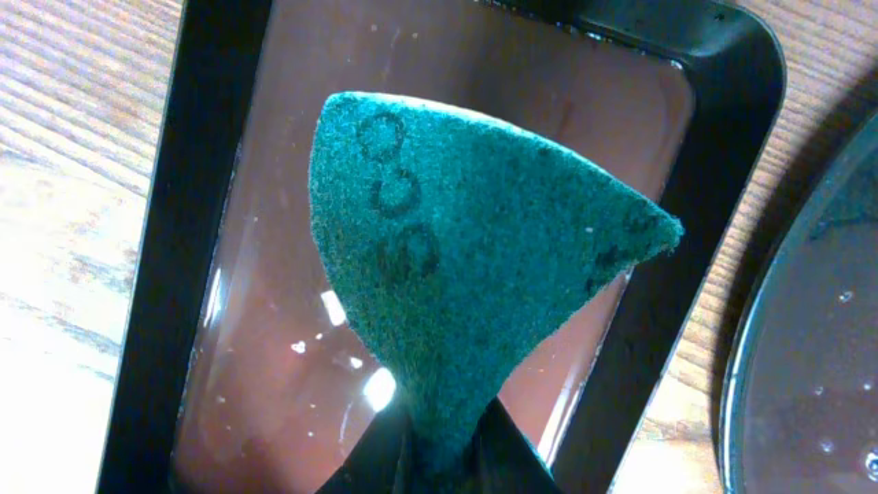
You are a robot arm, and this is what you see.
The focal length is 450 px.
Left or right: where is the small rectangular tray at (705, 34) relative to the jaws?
Right.
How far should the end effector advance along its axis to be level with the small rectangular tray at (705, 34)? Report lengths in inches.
~3.9 in.
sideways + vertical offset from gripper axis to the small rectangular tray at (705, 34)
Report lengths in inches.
Right: 3.6 in, then up: 2.8 in.
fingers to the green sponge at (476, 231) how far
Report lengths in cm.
~4.5 cm.
